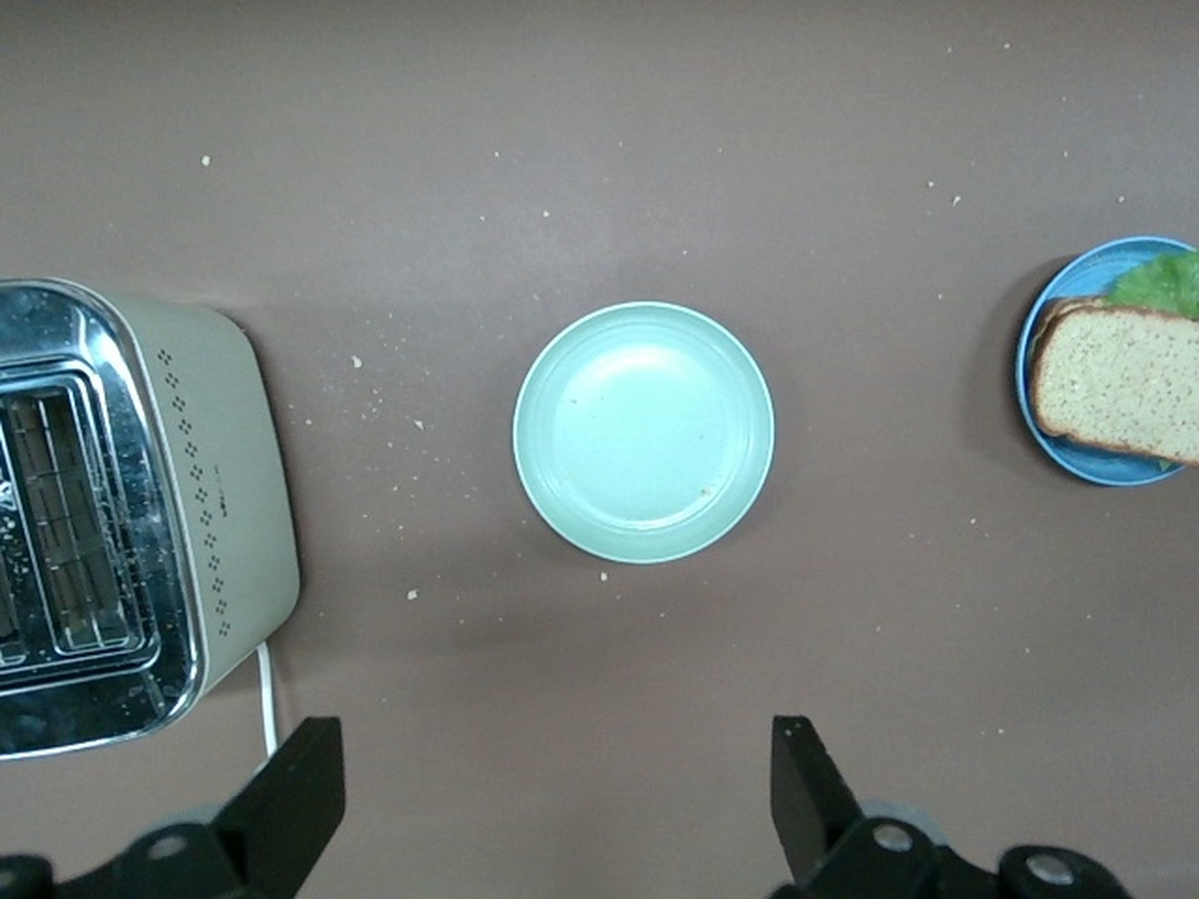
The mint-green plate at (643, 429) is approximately 0.199 m in width.
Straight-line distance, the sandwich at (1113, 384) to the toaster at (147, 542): 0.657 m.
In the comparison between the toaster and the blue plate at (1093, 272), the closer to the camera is the toaster.
